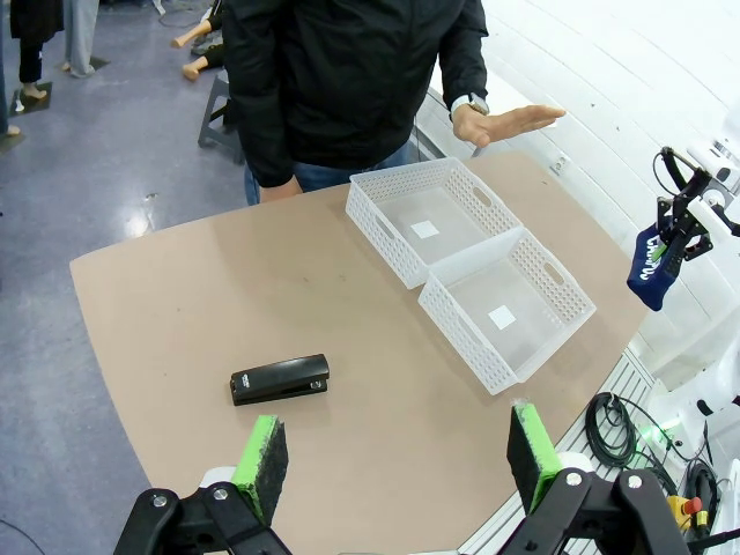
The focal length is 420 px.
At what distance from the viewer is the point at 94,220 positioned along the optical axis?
1.51 meters

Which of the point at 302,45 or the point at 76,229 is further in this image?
the point at 76,229

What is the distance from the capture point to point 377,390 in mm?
551

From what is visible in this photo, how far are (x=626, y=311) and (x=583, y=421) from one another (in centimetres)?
28.7

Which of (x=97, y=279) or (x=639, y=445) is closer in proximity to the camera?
(x=97, y=279)

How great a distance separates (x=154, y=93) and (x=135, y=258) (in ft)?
7.52

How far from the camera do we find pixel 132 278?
506 millimetres

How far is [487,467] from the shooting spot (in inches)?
21.13

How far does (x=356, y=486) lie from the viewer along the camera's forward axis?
46.5 centimetres

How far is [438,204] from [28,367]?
1411mm

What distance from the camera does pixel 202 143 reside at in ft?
6.57

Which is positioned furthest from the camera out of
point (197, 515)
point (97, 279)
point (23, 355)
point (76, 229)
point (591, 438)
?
point (76, 229)

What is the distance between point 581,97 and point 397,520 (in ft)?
6.48

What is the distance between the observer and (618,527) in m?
0.09

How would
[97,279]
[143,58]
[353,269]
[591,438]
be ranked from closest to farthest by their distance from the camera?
[97,279]
[353,269]
[591,438]
[143,58]

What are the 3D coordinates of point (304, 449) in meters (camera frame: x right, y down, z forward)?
(-0.086, 0.179, 0.470)

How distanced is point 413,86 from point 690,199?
1.655 feet

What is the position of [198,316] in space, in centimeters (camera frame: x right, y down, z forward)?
(-23.5, 2.3, 51.5)

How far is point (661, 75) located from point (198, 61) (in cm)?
268.6

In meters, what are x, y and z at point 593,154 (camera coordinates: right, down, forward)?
(1.047, -0.699, 1.753)

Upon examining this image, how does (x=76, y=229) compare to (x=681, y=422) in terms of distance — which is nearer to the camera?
(x=681, y=422)

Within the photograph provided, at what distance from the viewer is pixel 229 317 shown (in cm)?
53.3

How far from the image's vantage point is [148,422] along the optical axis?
416 millimetres
